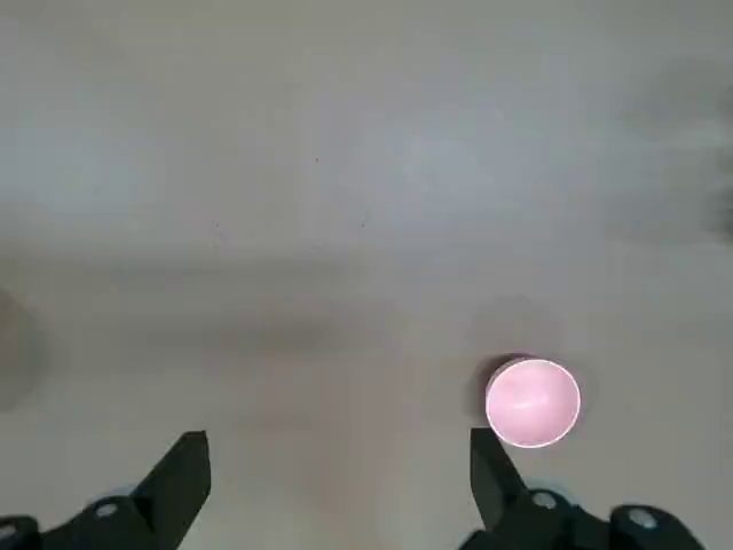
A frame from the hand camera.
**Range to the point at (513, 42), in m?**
approx. 0.545m

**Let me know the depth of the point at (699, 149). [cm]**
approx. 56.3cm

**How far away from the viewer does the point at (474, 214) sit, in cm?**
approx. 57.9cm

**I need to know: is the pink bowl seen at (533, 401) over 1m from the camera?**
no

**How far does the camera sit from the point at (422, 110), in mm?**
approx. 558mm

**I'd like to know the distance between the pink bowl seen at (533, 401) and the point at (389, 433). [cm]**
approx. 20.5cm

